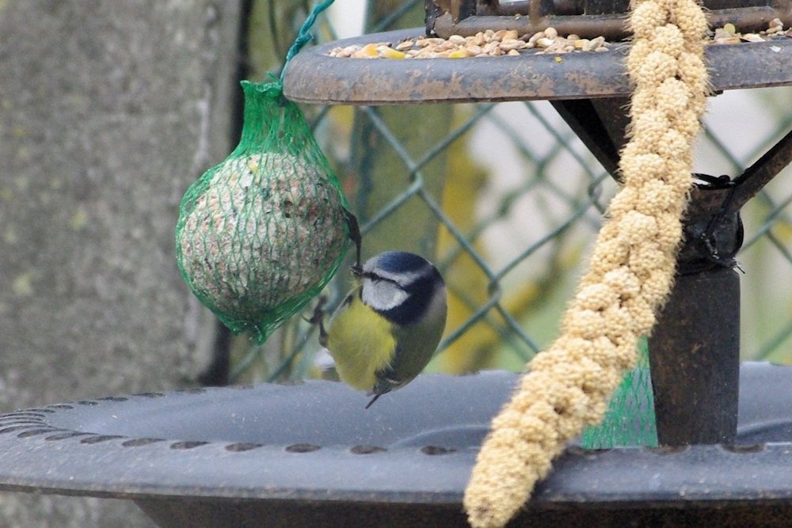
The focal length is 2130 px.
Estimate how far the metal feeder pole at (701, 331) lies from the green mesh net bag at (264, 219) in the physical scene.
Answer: Around 165 millimeters
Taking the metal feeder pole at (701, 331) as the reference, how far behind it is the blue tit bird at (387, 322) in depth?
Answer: Around 130 millimeters
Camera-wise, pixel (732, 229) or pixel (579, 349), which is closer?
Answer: Pixel (579, 349)
